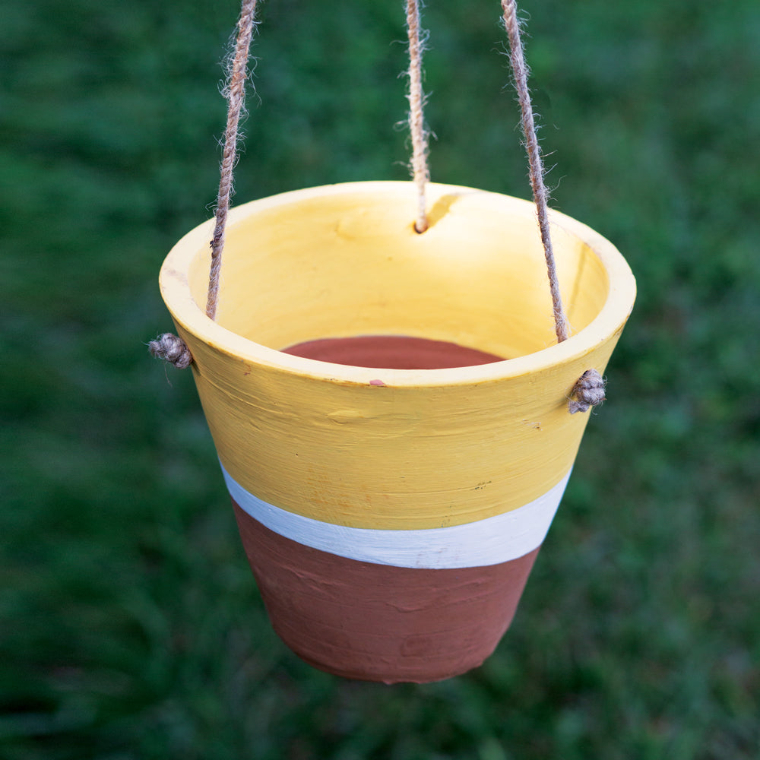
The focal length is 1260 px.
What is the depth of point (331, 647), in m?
0.43
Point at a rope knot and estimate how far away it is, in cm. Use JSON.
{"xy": [587, 392], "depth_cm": 37.9}
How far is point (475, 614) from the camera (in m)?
0.43
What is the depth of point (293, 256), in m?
0.47
